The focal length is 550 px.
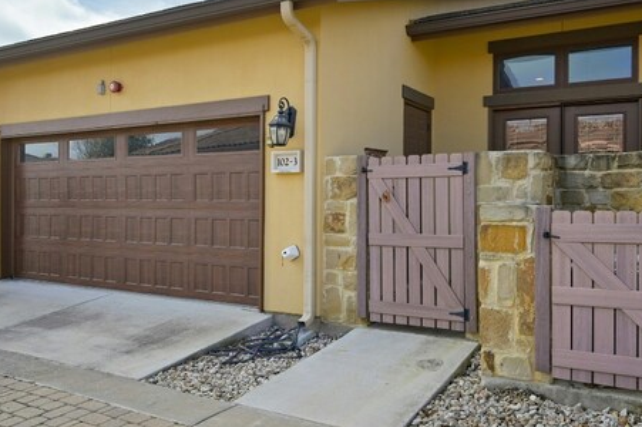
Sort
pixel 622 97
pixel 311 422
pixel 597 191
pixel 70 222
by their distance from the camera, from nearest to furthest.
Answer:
pixel 311 422 < pixel 597 191 < pixel 622 97 < pixel 70 222

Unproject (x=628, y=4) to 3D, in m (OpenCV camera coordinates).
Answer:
(3.36, -2.28, 5.88)

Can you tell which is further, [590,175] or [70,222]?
[70,222]

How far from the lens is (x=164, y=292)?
23.2ft

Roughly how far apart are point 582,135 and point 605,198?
2032 mm

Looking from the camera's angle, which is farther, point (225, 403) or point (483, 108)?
point (483, 108)

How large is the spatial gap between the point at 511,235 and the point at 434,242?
123 centimetres

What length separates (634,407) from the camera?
3510 millimetres

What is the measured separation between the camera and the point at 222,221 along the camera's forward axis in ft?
21.5

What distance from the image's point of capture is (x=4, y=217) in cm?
878

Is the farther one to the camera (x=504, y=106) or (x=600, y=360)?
(x=504, y=106)

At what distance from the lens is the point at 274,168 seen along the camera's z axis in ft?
19.6

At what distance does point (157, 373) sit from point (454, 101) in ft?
17.5

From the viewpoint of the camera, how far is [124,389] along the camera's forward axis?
4.26 m

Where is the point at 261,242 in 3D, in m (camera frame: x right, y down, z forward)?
(-0.67, 0.33, 6.16)

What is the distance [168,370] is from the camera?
15.5 feet

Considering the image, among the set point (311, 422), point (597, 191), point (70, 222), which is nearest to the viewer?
point (311, 422)

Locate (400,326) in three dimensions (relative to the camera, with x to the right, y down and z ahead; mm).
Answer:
(790, 1118, 5406)

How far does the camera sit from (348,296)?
5.63 meters

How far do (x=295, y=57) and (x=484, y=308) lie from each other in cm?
335

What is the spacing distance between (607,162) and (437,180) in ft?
5.48

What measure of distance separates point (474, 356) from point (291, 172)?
2.64 metres

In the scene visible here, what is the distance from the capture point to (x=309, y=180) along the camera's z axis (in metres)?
5.74
